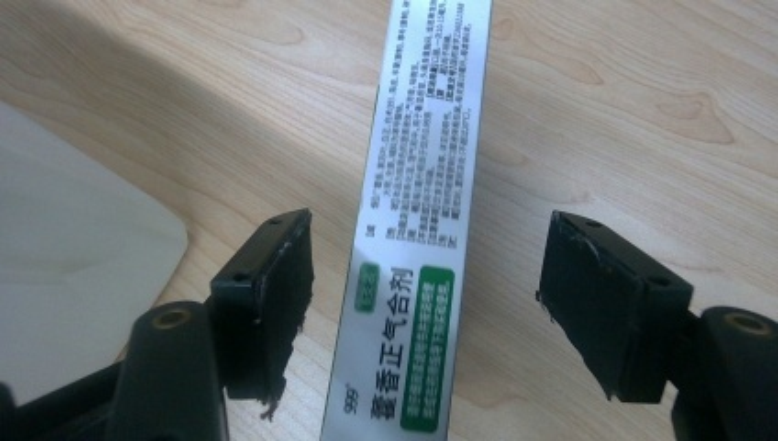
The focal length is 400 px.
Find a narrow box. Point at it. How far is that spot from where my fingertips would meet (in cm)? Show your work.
Where the fingertips would meet: pixel (419, 243), depth ≈ 11.2 cm
Narrow box: pixel (413, 228), depth ≈ 9.5 cm
Ahead = object depth - fingertip depth = 9.5 - 11.2 = -1.7 cm
Right of the fingertips ≈ -0.3 cm
Down from the fingertips ≈ -0.4 cm
Distance = √(ahead² + right² + down²) = √((-1.7)² + (-0.3)² + (-0.4)²) = 1.8 cm
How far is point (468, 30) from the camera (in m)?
0.10
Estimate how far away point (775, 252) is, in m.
0.18
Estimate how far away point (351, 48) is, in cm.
20.9
